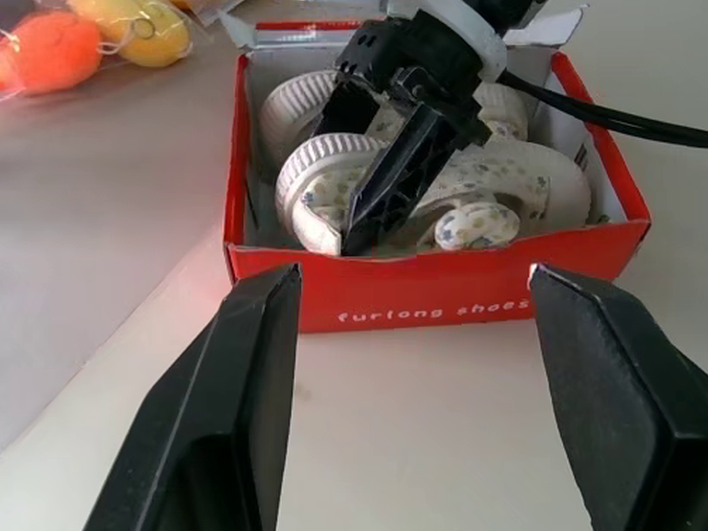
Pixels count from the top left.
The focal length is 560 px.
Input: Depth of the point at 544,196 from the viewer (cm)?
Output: 24.5
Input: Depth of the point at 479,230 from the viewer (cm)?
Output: 22.9
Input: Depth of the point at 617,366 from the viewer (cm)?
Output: 6.8
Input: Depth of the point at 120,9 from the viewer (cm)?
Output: 36.4
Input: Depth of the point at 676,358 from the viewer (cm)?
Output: 6.6
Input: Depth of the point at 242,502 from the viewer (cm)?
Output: 6.5
